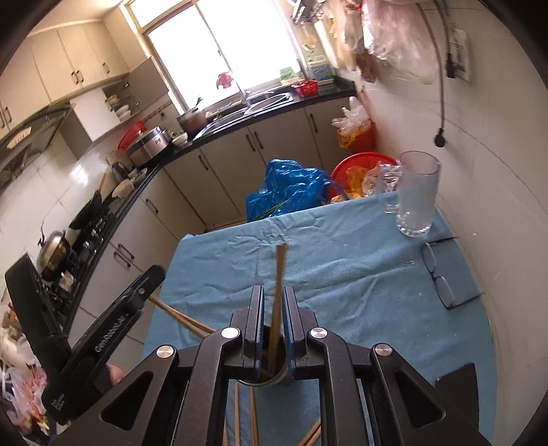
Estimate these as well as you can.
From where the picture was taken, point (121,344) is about 77 cm away.
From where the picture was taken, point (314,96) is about 103 cm away.
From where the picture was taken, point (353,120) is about 88 cm away.
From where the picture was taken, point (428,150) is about 48 cm away.
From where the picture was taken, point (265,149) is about 129 cm away.
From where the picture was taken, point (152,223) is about 123 cm away.
